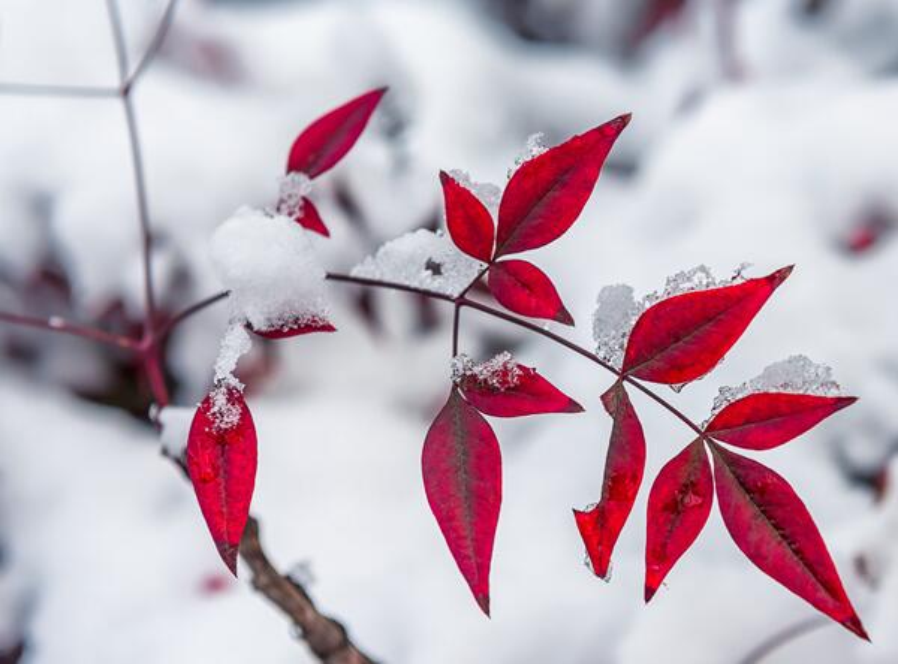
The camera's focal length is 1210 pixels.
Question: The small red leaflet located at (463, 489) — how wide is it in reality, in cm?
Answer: Roughly 1.4 centimeters.

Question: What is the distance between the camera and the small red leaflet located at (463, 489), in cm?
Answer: Roughly 22.8 centimeters.

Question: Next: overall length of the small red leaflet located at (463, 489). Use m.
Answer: Roughly 0.043 meters.

